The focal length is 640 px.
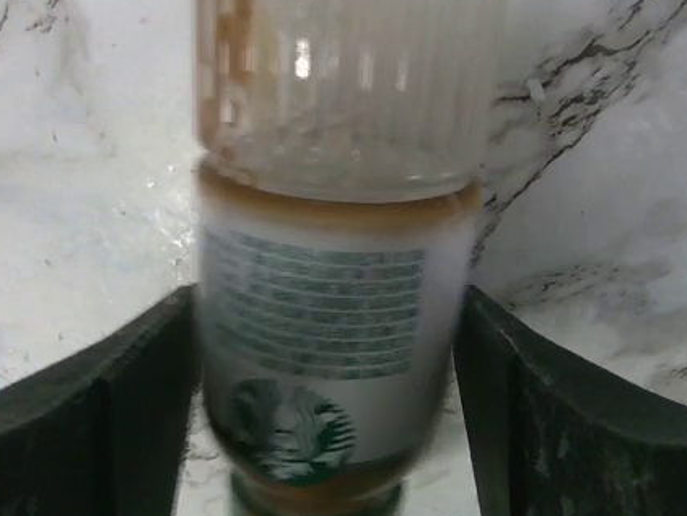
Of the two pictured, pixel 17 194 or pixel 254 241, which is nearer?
pixel 254 241

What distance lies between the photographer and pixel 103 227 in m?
0.172

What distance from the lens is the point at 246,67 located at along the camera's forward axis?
0.430 feet

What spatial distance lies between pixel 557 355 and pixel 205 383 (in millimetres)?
70

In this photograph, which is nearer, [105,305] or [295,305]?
[295,305]

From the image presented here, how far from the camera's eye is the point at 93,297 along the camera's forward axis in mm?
182

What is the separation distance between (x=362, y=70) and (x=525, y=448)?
7.7 cm

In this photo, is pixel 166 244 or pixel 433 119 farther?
pixel 166 244

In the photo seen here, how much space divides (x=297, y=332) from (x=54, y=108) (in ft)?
0.315

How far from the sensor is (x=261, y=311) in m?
0.114

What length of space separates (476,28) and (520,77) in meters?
0.014

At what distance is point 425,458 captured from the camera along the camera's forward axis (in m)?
0.175

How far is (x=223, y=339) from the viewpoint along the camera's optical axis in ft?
0.398

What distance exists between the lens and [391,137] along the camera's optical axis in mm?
132

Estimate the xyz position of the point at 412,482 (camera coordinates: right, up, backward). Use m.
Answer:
(0.019, -0.062, -0.179)

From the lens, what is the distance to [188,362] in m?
0.137

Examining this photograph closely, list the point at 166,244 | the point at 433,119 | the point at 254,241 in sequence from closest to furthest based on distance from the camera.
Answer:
the point at 254,241, the point at 433,119, the point at 166,244

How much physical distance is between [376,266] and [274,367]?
2.7 centimetres

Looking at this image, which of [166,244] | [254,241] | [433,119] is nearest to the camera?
[254,241]

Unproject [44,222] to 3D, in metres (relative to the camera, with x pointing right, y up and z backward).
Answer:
(-0.083, 0.010, -0.177)

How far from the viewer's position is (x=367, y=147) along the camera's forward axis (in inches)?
4.58

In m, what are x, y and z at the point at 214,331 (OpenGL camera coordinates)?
(-0.025, -0.014, -0.123)
